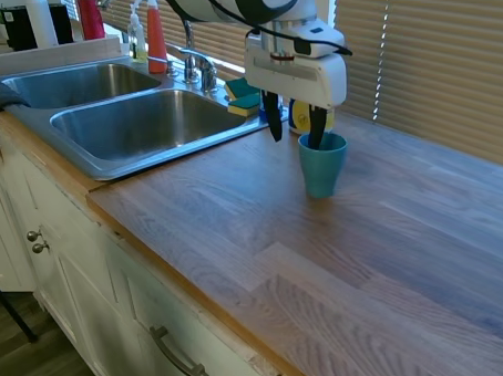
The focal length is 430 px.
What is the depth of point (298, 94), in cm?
67.7
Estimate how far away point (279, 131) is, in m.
0.780
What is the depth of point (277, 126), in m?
0.772
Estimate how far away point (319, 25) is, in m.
0.629
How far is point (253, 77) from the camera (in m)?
0.740
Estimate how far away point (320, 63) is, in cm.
60.8
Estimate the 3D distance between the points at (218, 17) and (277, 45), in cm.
10.0
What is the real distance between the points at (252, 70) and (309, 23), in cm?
14.9
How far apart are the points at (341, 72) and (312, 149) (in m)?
0.143
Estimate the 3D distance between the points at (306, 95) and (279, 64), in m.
0.069
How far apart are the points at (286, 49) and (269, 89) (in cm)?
10.6
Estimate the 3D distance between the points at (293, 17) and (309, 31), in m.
0.030
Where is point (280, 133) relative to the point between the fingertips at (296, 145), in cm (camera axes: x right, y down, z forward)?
-2.7, -2.4, 1.9
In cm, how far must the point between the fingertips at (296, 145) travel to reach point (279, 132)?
4.2
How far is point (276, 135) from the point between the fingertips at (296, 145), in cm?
4.2
